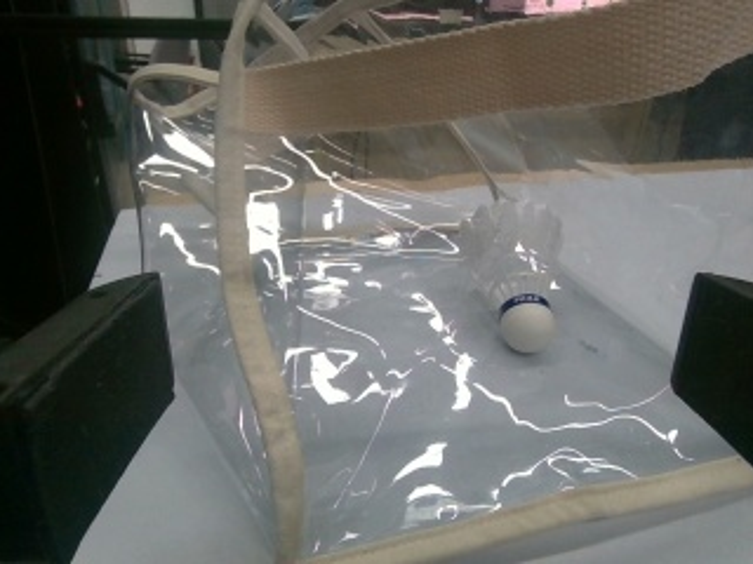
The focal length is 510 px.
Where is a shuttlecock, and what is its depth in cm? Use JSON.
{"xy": [504, 276], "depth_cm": 31.4}
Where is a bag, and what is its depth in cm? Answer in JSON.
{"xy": [424, 445], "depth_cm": 21.4}
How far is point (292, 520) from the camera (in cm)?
15.2
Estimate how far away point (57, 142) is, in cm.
117.1
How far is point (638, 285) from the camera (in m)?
0.341
